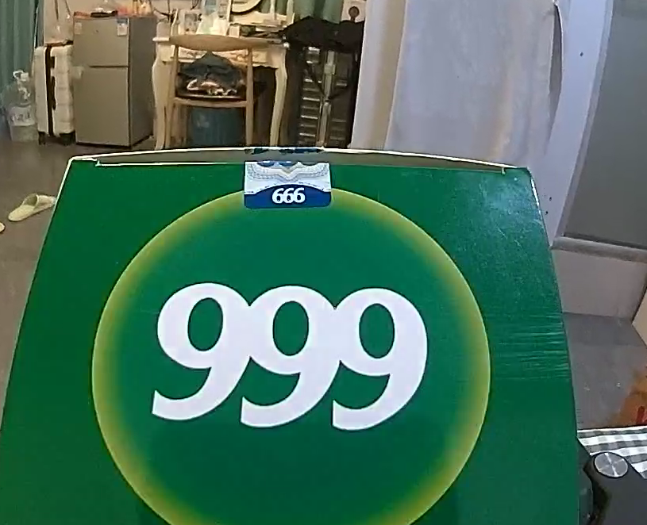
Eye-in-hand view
What is the distance between the camera and the spot at pixel (71, 479)?
6.2 cm.
What's the straight distance from the spot at pixel (190, 294) over to the spot at pixel (237, 431)?
2.3 cm.
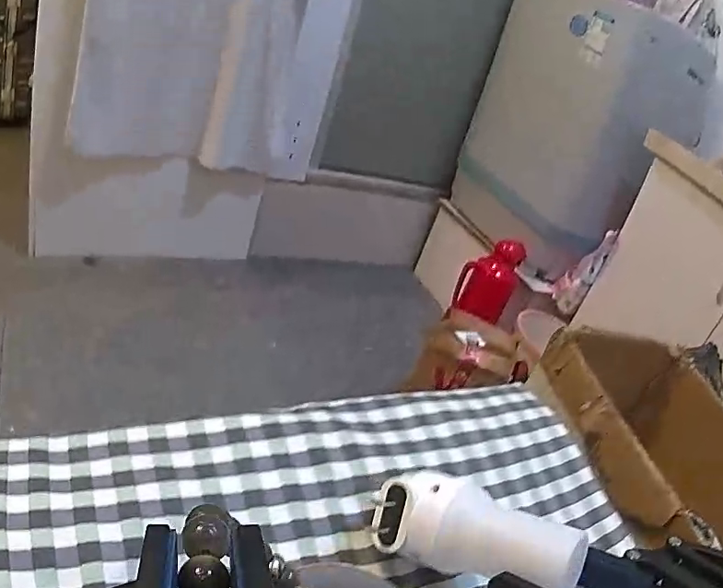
What is the distance between the camera and the spot at pixel (485, 3)?
148.3 cm.
What's the straight distance from the spot at pixel (567, 108) over to the spot at pixel (81, 131)?
116.0 cm.
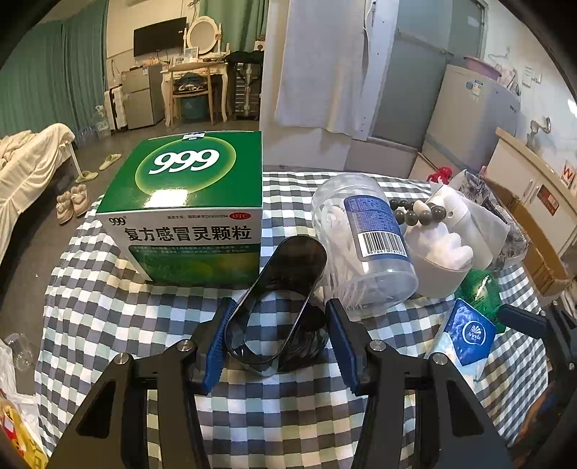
What is the distance between the camera and the spot at pixel (265, 215)?
19.5 cm.
What's the straight distance from the spot at pixel (265, 215) over to the spot at pixel (245, 141)?
8.1 cm.
